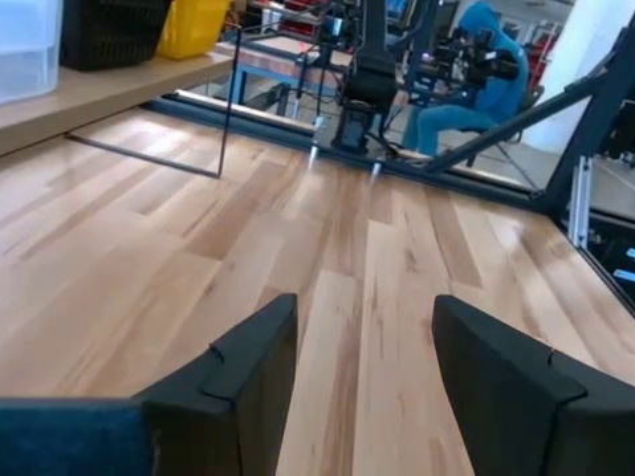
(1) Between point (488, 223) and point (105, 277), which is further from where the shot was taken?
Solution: point (488, 223)
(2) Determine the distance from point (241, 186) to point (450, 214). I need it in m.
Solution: 0.303
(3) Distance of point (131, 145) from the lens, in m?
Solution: 0.582
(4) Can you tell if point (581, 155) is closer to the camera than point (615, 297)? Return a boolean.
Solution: False
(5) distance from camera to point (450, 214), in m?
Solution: 0.626
